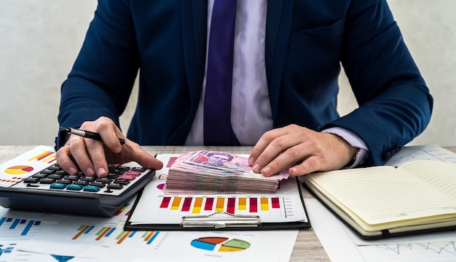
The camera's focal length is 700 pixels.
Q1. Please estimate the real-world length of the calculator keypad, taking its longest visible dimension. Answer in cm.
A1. about 17.7 centimeters

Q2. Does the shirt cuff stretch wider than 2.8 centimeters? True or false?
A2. true

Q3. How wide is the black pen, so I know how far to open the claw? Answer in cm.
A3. about 1.0 centimeters

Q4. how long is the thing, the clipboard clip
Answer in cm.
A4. about 9.7 centimeters

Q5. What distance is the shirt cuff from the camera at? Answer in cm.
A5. about 106.9 centimeters

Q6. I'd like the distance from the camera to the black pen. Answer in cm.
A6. about 100.0 centimeters

